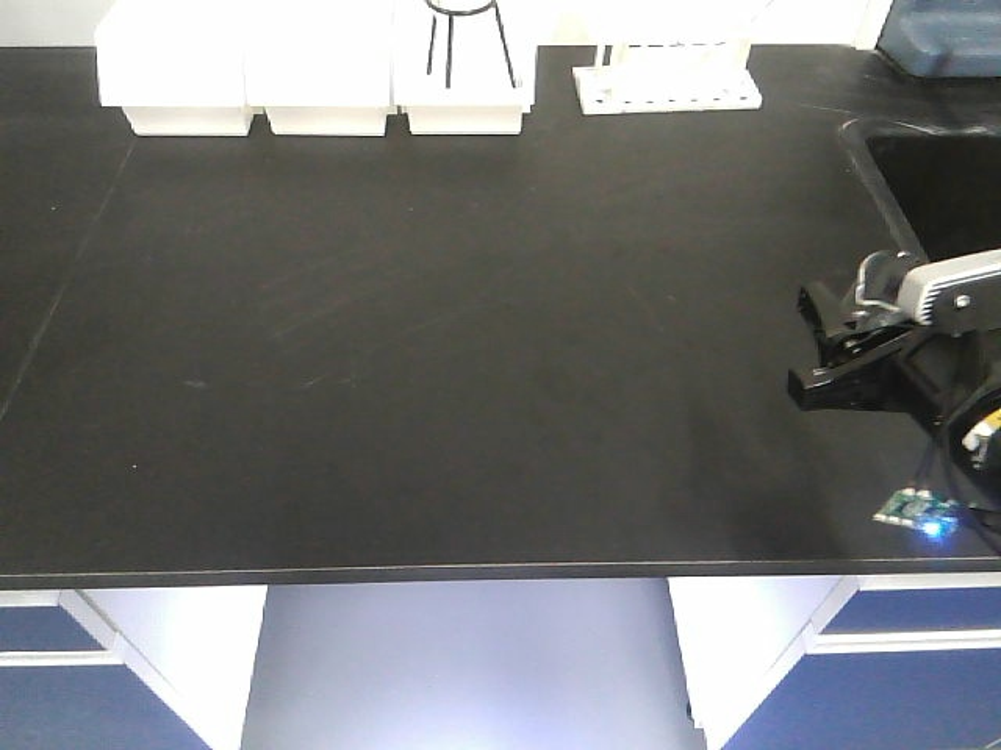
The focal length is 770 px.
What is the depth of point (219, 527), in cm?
57.8
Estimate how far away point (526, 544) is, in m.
0.57
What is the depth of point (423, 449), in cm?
62.1
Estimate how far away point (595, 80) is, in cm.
95.6
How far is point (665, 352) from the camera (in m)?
0.68
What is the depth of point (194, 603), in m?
0.92
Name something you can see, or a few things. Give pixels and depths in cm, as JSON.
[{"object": "blue plastic container", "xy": [926, 38], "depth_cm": 96.3}, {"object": "white test tube rack", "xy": [701, 75], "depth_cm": 94.3}, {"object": "black wire tripod stand", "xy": [449, 32], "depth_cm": 100.5}]
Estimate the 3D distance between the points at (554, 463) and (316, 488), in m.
0.19
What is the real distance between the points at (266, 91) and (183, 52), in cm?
23.8
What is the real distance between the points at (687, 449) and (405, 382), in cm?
24.2
